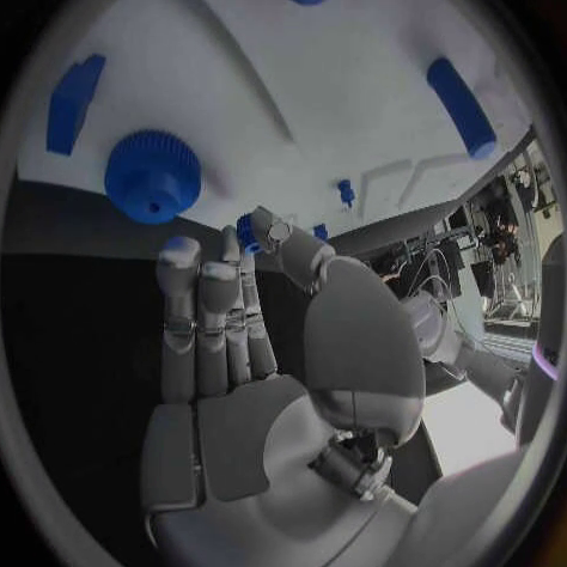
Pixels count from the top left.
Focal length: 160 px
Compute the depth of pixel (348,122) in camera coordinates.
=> About 73 mm.
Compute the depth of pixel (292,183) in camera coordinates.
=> About 131 mm.
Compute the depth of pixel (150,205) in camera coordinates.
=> About 70 mm.
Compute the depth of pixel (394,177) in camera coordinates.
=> About 127 mm.
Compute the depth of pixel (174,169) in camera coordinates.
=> About 64 mm.
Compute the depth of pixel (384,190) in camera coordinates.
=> About 152 mm.
